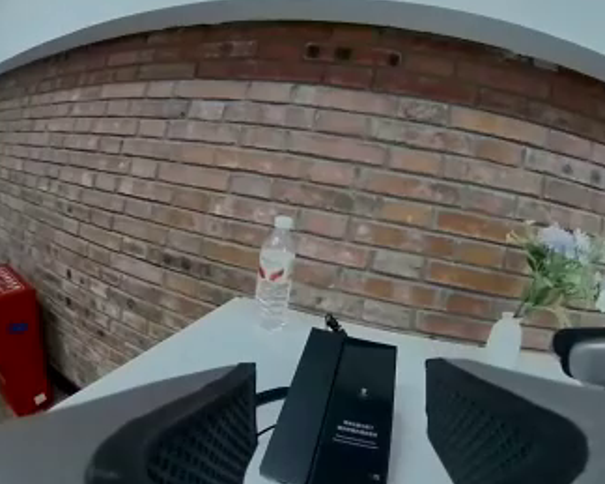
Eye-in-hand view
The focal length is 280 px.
The spot at pixel <450, 458> appears at a camera distance of 6.9 cm.
Of the two, the phone at pixel <338, 412> and the spot at pixel <434, 12>, the farther is the spot at pixel <434, 12>.
The estimated depth of the spot at pixel <589, 96> from the camera is 42.2 cm.
Of the spot at pixel <333, 412> and the spot at pixel <488, 58>, the camera is farther from the spot at pixel <488, 58>.
